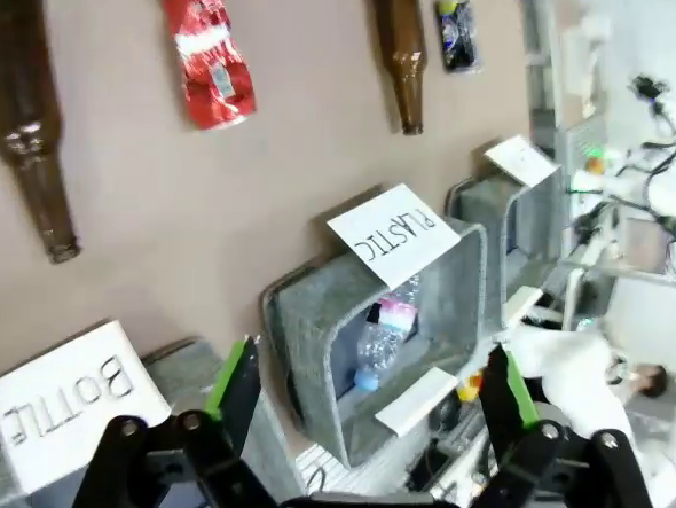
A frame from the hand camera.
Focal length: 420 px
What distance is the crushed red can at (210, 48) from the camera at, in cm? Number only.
28.1
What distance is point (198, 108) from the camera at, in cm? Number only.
29.8
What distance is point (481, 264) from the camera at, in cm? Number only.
52.8
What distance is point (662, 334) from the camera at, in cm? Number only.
263.8
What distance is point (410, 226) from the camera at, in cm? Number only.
44.7
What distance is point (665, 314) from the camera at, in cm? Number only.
260.0
